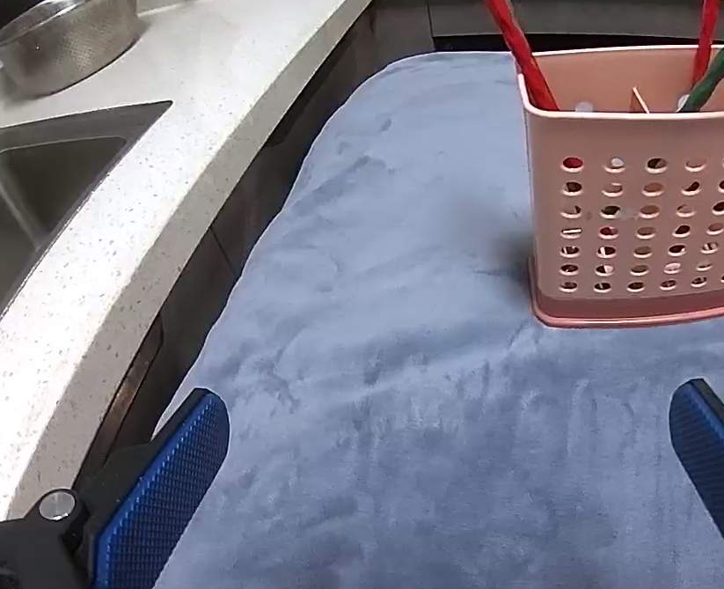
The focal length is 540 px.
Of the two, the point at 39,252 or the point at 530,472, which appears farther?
the point at 39,252

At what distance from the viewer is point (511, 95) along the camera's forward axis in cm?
48.2

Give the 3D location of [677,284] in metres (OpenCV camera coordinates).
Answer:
(0.171, -0.002, 0.260)

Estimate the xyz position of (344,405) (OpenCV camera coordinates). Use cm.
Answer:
(-1.1, 6.1, 29.6)

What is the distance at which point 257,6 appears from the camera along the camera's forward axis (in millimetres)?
691

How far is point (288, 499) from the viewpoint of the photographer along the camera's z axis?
0.865 feet

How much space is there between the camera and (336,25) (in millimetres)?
620

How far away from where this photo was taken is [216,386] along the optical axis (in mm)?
334

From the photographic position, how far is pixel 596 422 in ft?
0.829

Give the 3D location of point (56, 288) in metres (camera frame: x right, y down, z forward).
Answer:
(-0.223, 0.002, 0.349)

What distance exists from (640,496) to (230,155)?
39.3 cm

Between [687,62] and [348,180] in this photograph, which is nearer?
[687,62]

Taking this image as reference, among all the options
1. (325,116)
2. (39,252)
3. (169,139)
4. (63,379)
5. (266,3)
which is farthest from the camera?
(266,3)

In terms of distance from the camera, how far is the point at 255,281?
0.398m

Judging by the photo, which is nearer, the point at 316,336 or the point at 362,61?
the point at 316,336

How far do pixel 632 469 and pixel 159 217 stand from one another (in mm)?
346

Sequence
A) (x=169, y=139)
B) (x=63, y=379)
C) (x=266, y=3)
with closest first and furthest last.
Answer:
1. (x=63, y=379)
2. (x=169, y=139)
3. (x=266, y=3)

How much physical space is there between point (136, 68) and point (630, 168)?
639mm

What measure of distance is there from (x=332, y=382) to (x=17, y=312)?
0.795ft

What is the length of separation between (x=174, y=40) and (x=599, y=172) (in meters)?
0.662

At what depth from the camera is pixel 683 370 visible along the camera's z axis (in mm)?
254

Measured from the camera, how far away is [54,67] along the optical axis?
0.629m

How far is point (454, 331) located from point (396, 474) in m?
0.096
